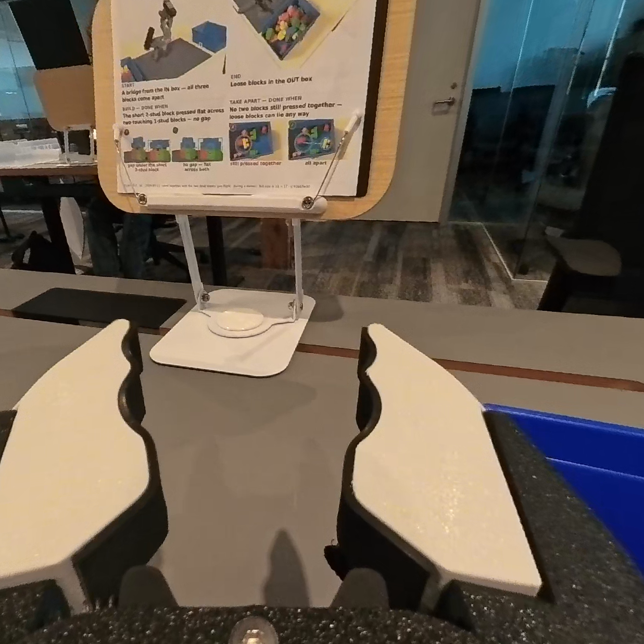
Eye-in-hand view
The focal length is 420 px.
So how far away from us is the surface at [364, 358] in this picture, in centimeters?
Roughly 12.1 cm from the viewpoint.
Q: distance between the instruction sheet at [240, 19] and the white stand at [230, 342], in centimeters?
It's about 33.2 cm.
what is distance of the white stand at [230, 342] to the camera
Answer in centimeters.
The depth is 50.1 cm.
Using depth, how far is the surface at [328, 147] from the surface at [169, 412], in centimeters?
Close to 30.3 cm.
